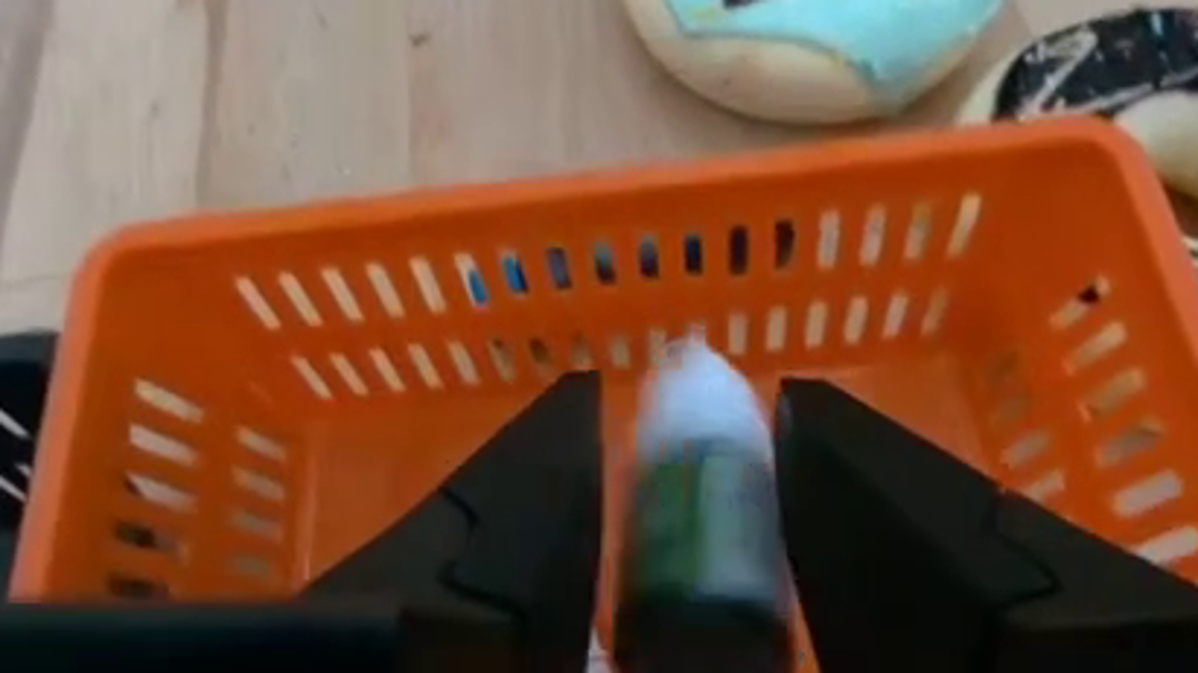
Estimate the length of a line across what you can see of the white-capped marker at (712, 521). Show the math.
Actual size ≈ 1.5 cm
Edges: (628, 521), (779, 521)
Size in the image = 779 − 628 = 151 px
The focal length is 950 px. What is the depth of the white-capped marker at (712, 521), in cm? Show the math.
Distance = focal length × actual size ÷ size in the image = 950 × 1.5 ÷ 151 = 9.4 cm
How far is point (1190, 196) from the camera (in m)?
0.169
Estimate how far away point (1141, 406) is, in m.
0.123
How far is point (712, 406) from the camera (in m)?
0.108
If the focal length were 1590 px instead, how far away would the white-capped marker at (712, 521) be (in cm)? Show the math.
Distance = focal length × actual size ÷ size in the image = 1590 × 1.5 ÷ 151 = 15.8 cm
